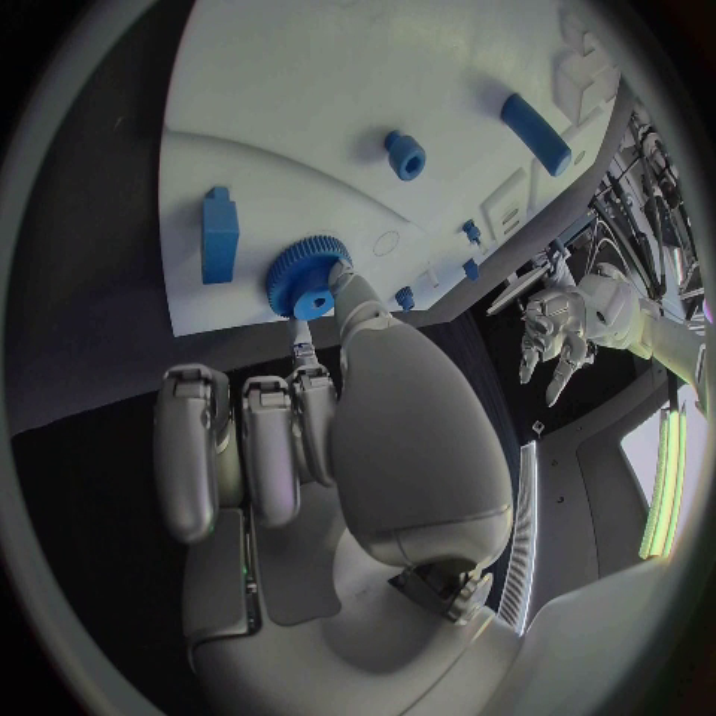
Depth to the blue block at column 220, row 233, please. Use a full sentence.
Relative to the camera, the blue block at column 220, row 233 sits at a depth of 2.2 inches.
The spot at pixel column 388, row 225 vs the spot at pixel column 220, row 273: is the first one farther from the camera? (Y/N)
Y
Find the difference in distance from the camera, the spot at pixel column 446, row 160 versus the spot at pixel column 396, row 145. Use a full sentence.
The distance from the camera to the spot at pixel column 446, row 160 exceeds that to the spot at pixel column 396, row 145 by 1.0 inches.
